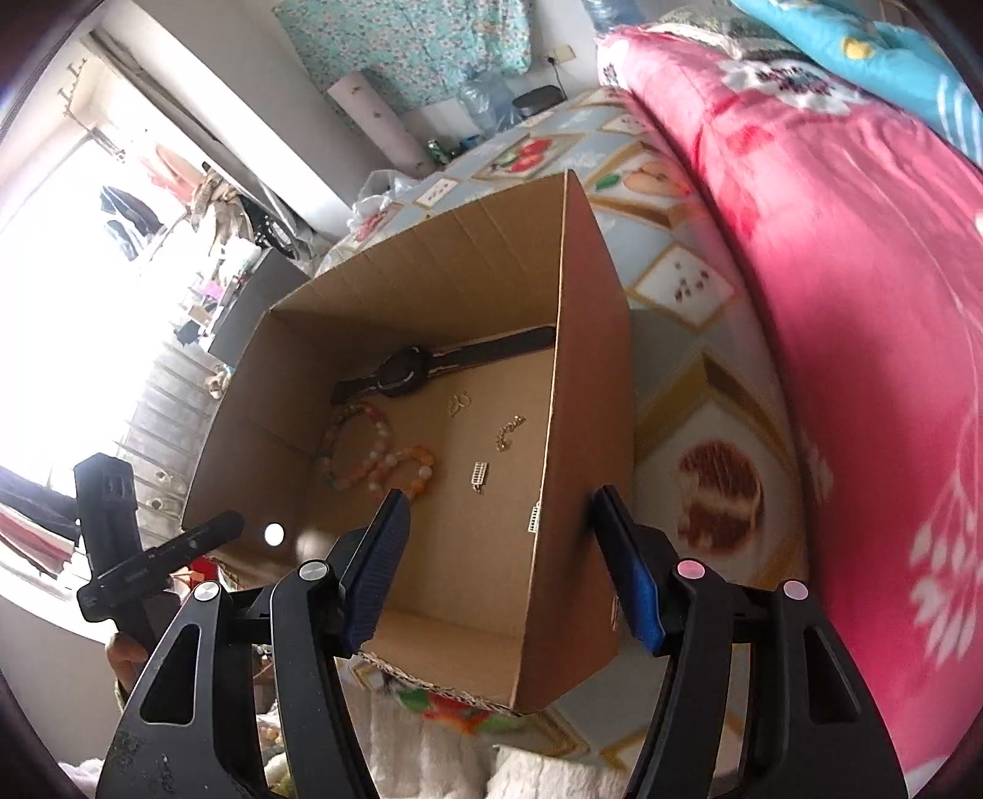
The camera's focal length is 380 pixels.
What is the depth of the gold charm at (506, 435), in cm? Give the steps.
True size ≈ 2.8 cm
Edge pixels: (498, 450), (518, 415)
Apparent size = sqrt((518 - 498)^2 + (450 - 415)^2) = 40 px
Depth = focal length * true size / apparent size = 380 * 2.8 / 40 = 26.6 cm
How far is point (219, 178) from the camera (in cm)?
135.4
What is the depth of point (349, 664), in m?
0.23
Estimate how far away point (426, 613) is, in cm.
22.8
